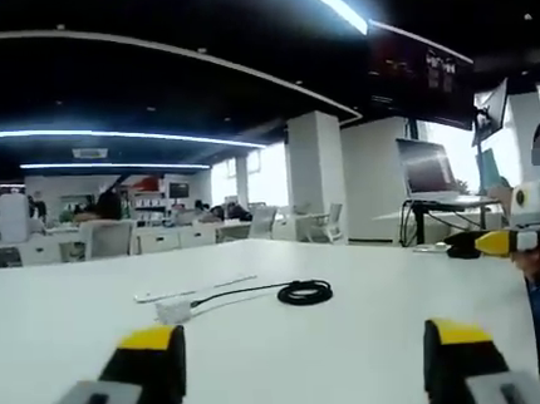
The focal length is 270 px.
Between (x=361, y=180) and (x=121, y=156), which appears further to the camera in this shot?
(x=121, y=156)

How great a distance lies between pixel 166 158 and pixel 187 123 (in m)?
1.86

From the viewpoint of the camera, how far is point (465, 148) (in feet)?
11.79

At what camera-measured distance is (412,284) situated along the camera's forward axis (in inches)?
17.31

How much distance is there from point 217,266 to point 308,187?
4107mm

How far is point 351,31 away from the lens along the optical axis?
2.57 meters

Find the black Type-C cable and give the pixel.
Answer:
[304,292]

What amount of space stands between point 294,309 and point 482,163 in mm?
1623

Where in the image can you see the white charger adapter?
[175,308]

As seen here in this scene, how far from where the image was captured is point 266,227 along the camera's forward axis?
2.96 metres

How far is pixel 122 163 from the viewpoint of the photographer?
18.700 ft

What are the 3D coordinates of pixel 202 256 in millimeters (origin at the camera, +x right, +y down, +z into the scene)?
(-256, 204, 968)

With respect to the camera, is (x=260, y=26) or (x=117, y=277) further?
(x=260, y=26)

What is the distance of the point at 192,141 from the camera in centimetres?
575.0

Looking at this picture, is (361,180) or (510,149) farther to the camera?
(361,180)

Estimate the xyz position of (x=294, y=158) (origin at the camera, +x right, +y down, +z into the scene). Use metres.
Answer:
(0.465, -0.836, 5.063)

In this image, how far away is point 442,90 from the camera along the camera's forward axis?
0.86 m

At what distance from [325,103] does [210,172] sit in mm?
3448

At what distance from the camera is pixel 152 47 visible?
2400 millimetres
